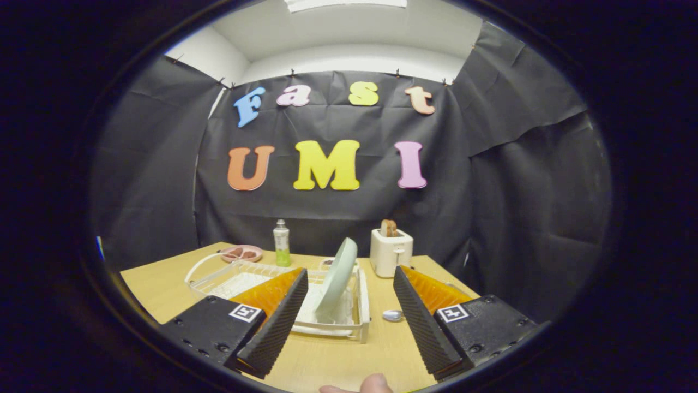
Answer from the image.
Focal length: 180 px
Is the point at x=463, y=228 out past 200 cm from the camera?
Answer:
no
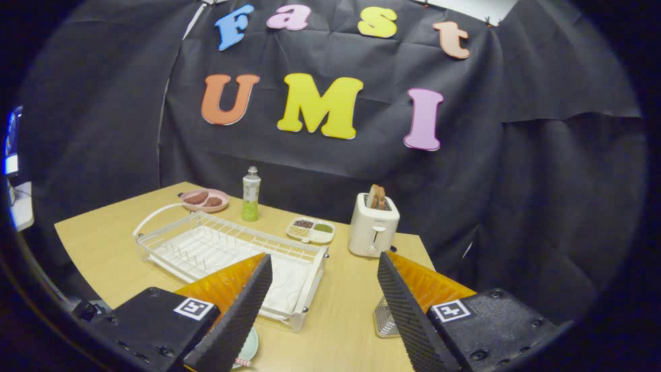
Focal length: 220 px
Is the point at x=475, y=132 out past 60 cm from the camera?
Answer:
yes
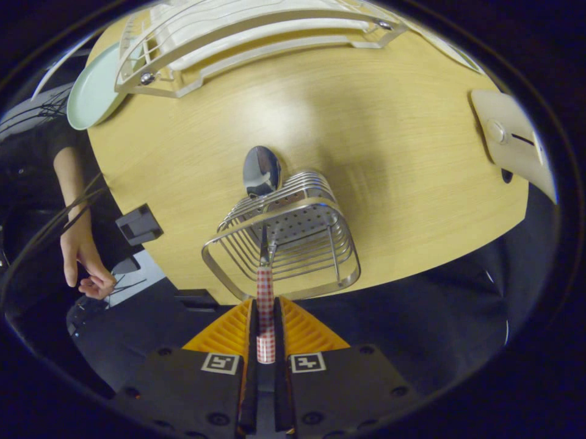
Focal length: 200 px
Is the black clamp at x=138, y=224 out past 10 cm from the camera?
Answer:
yes
